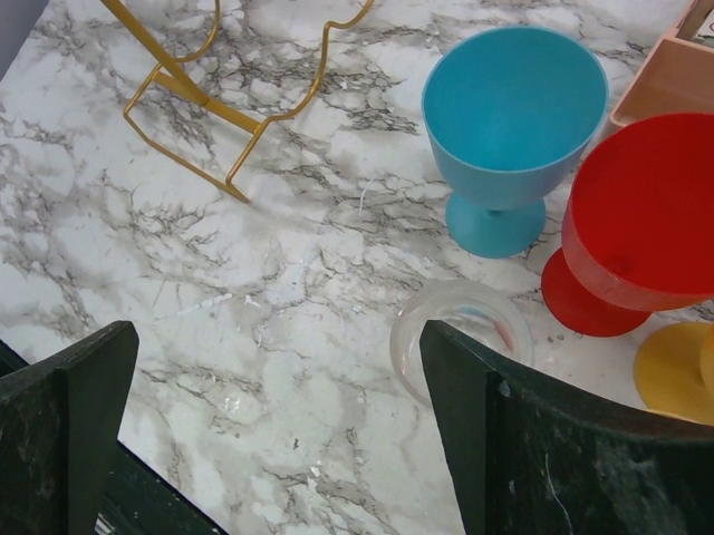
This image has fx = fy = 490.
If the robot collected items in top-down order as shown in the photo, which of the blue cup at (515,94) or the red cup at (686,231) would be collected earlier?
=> the blue cup
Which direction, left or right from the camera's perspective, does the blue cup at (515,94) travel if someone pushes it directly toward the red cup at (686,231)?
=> right
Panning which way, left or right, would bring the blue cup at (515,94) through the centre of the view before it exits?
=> right
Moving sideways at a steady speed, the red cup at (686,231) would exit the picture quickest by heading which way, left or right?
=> right
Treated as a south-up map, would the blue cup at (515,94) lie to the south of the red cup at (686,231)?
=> yes
